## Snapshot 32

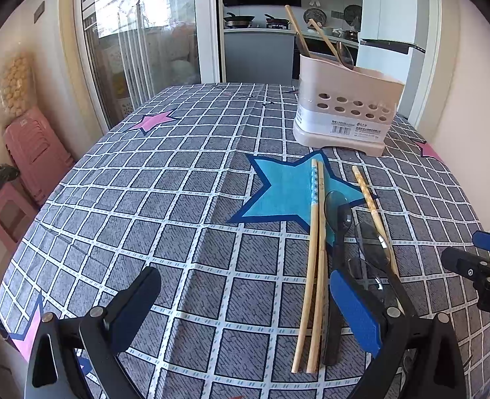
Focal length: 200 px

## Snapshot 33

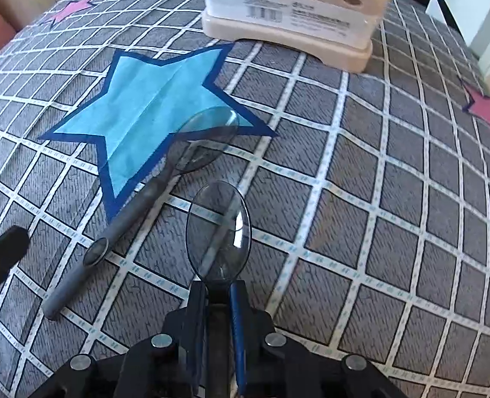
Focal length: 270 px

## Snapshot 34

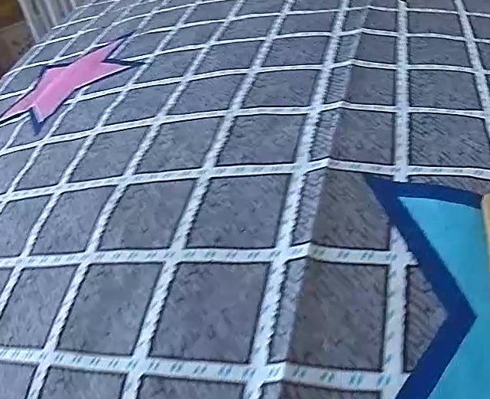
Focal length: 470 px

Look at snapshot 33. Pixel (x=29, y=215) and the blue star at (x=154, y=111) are 11.5 centimeters apart.
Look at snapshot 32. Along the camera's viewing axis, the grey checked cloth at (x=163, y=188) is 22.9 centimeters out.
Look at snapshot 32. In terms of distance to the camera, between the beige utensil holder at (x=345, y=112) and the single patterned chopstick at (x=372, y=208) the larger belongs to the beige utensil holder.
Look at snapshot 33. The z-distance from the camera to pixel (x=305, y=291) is 12.6 centimeters.
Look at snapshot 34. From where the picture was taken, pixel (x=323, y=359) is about 12.4 centimeters away.
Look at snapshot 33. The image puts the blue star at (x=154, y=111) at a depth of 17.1 centimeters.
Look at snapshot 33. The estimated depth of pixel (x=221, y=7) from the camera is 18.1 centimeters.
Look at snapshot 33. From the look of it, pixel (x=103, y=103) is 17.5 centimeters from the camera.
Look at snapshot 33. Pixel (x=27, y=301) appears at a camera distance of 11.2 centimeters.
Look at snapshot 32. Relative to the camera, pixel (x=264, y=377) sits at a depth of 9.9 centimeters.
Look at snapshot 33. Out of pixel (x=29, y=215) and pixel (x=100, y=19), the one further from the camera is pixel (x=100, y=19).
